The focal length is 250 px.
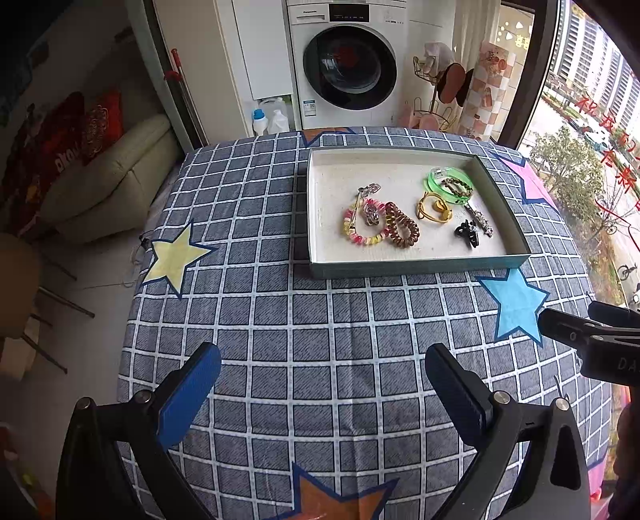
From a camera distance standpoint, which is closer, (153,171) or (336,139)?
(336,139)

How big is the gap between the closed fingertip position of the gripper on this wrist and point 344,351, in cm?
11.7

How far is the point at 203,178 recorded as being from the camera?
0.383 metres

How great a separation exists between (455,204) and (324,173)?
8.07 inches

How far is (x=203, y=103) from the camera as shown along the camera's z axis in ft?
2.647

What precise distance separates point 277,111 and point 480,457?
1492 mm

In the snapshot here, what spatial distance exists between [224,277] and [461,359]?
0.289 m

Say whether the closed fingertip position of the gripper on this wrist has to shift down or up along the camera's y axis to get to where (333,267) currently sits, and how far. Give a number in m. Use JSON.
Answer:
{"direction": "up", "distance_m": 0.041}

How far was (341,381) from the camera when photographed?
22.3 centimetres

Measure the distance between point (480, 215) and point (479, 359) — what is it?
20.5 cm

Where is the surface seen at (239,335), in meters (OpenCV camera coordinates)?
(-0.089, 0.067, 0.251)

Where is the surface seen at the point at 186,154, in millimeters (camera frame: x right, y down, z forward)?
(-764, -666, 1113)

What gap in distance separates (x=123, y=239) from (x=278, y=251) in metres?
1.349

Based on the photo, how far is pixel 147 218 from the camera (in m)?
1.098

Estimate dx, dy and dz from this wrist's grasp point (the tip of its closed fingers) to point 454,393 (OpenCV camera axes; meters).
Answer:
(0.053, 0.013, -0.051)

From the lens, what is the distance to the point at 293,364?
23.4 cm

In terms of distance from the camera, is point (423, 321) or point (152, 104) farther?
point (152, 104)

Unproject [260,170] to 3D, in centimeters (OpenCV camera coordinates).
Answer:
(-10.4, -17.2, 37.9)

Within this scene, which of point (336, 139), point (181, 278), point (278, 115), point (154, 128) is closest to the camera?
point (181, 278)

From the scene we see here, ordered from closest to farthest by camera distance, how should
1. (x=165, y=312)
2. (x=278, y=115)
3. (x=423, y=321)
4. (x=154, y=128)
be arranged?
(x=423, y=321) < (x=165, y=312) < (x=154, y=128) < (x=278, y=115)

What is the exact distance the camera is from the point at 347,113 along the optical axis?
122.9cm

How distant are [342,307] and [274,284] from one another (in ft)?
0.265

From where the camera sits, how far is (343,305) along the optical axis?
10.27 inches

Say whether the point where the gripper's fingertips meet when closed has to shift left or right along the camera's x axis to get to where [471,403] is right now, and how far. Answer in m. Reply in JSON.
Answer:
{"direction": "right", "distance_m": 0.053}

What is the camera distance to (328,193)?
0.338m

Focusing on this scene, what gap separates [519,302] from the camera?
0.801 ft

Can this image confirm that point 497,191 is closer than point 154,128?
Yes
